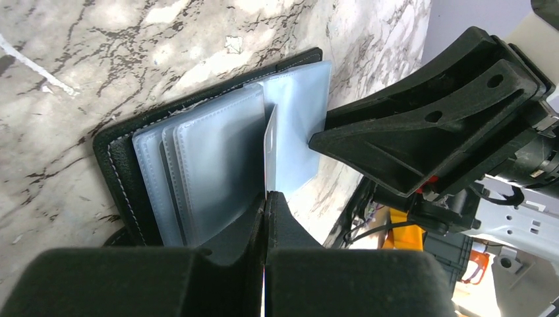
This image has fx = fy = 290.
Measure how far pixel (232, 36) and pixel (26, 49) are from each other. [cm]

7.7 cm or so.

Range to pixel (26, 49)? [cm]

Pixel (26, 49) sits about 7.3 cm away.

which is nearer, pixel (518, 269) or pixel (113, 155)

It looks like pixel (113, 155) is nearer.

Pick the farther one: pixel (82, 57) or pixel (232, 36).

Pixel (232, 36).

